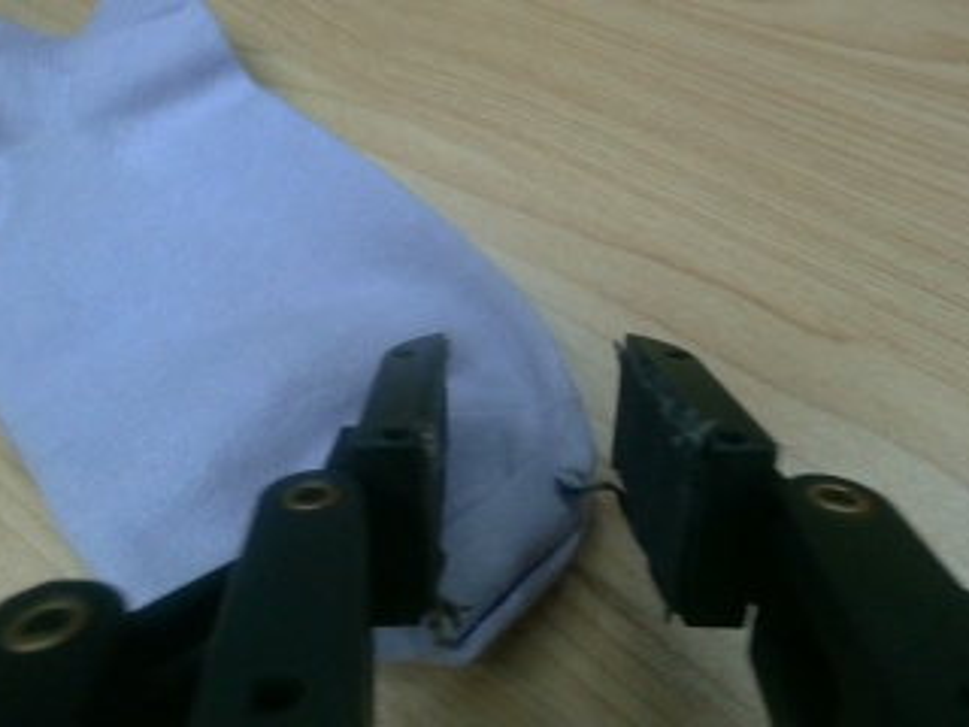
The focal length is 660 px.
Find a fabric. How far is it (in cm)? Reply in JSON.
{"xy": [155, 265], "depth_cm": 12.3}
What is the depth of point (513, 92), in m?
0.16
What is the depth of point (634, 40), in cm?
16.9
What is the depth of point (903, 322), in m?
0.13
